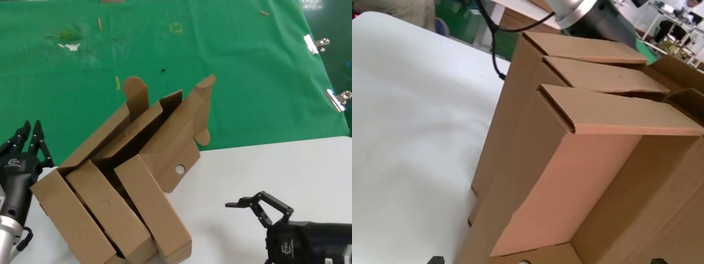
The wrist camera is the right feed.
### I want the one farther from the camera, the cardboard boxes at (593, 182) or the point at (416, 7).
The point at (416, 7).

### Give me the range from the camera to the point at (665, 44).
475 centimetres.

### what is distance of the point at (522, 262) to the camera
40 centimetres.

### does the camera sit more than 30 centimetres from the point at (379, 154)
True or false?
True.

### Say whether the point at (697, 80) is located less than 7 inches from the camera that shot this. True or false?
False.

